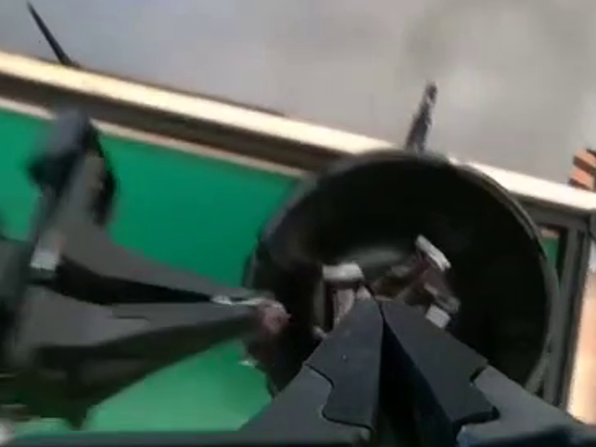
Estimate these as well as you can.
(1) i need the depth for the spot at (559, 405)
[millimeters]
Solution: 374
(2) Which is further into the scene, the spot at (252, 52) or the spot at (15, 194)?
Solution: spot at (252, 52)
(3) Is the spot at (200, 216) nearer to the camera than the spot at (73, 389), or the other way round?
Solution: spot at (73, 389)
